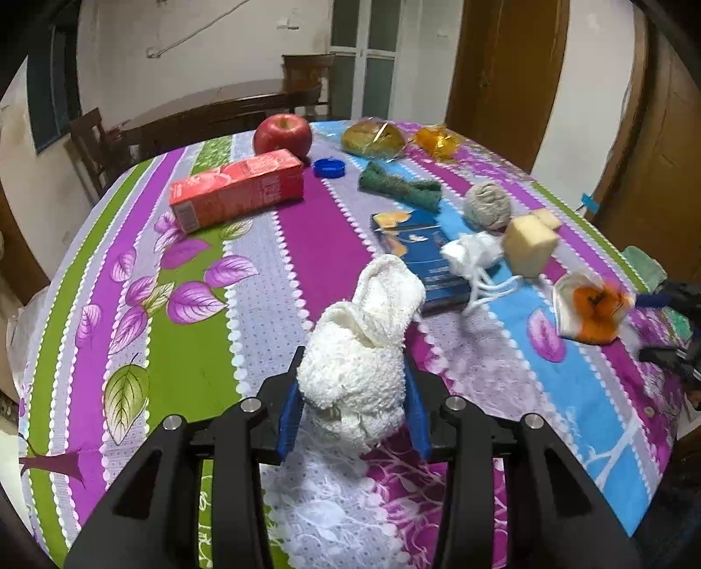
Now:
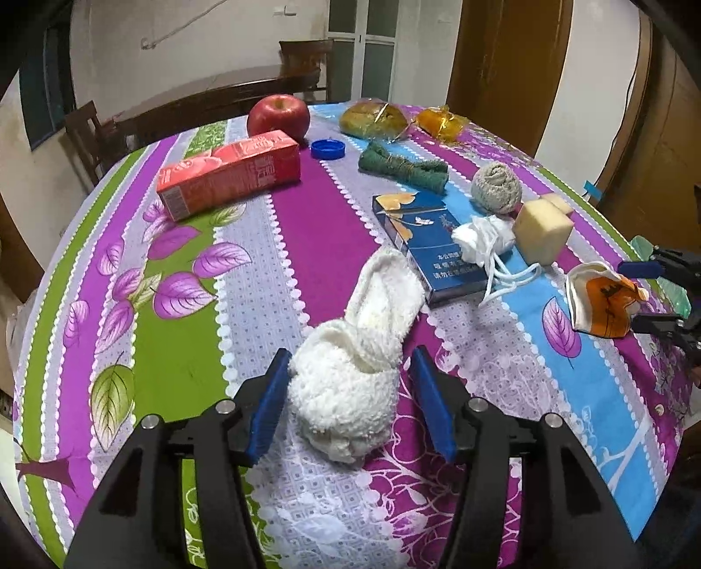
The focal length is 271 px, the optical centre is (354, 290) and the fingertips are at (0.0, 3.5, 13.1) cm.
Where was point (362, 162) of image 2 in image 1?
[362, 181]
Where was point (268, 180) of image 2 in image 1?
[273, 197]
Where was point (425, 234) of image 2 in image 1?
[418, 250]
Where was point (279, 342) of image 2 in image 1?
[285, 346]
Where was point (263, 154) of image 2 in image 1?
[270, 173]
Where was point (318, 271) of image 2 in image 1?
[321, 282]
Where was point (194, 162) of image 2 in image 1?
[204, 178]
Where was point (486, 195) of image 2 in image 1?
[477, 212]
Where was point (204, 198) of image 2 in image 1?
[214, 213]
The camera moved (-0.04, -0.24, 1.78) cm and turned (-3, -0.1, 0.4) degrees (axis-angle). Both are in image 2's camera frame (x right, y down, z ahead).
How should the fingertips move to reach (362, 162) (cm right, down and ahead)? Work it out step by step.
In image 1: (362, 181)
Lens distortion: small
Without the rotation = (362, 181) rotated by (3, 0.1, -0.4) degrees = (362, 164)
Shift in y = 164 - 162 = 2 px, too small to triangulate
Depth ≈ 25.5 cm
Right of the camera ≈ 0.8 cm
Down from the camera ≈ -13.1 cm
From the fingertips = (right, down, depth) - fingertips = (0.8, -13.1, 25.5) - (0.0, 3.5, 13.1) = (0.8, -16.6, 12.4) cm
Between the fingers? no
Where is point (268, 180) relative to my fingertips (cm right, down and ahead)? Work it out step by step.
In image 1: (273, 197)
Lens distortion: small
Without the rotation = (273, 197) rotated by (3, 0.1, -0.4) degrees = (271, 181)
Shift in x = 271 - 268 = 3 px, too small to triangulate
Depth ≈ 22.4 cm
Right of the camera ≈ -7.9 cm
Down from the camera ≈ -10.1 cm
From the fingertips = (right, down, depth) - fingertips = (-7.9, -10.1, 22.4) - (0.0, 3.5, 13.1) = (-7.9, -13.6, 9.3) cm
Between the fingers? no
